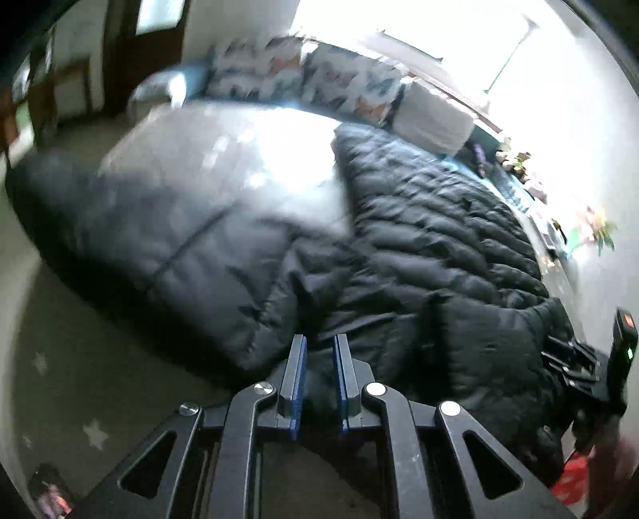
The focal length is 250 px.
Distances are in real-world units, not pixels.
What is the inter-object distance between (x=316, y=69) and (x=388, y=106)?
526 millimetres

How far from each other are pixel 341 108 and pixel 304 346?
1.58m

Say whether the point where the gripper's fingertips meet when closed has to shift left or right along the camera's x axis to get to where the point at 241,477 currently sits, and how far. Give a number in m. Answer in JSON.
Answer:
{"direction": "left", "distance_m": 0.018}

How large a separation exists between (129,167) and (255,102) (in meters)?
1.17

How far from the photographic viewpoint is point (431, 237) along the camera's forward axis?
23.7 centimetres

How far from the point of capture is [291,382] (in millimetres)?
81

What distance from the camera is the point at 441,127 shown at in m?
1.36

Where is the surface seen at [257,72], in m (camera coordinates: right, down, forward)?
(-0.370, -1.186, 1.050)

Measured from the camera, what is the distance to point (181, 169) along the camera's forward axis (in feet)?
0.94

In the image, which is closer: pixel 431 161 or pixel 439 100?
pixel 431 161

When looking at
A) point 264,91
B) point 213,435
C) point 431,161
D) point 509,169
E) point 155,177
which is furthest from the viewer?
point 509,169

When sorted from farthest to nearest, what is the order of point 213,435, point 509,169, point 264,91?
point 509,169
point 264,91
point 213,435

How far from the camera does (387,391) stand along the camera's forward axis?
75 millimetres

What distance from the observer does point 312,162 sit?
1.176ft

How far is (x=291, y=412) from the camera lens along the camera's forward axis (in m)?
0.07

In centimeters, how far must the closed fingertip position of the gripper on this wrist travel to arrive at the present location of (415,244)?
14.6

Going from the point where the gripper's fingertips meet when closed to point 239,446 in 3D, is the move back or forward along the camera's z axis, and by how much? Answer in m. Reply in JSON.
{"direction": "back", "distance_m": 0.081}

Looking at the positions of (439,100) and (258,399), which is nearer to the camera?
(258,399)

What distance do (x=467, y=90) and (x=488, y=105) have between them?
0.34m

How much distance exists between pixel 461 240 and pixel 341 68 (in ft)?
4.79

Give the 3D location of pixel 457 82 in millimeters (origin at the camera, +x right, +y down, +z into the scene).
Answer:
(1322, -1866, 1568)

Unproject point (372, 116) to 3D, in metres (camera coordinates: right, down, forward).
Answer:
(0.330, -1.011, 1.317)

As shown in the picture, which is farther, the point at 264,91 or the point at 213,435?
the point at 264,91

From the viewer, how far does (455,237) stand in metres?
0.26

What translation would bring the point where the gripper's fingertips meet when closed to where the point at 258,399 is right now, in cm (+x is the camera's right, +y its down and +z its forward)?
(-2.0, 0.4, -6.1)

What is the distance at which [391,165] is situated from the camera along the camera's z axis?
0.30 metres

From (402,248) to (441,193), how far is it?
0.16m
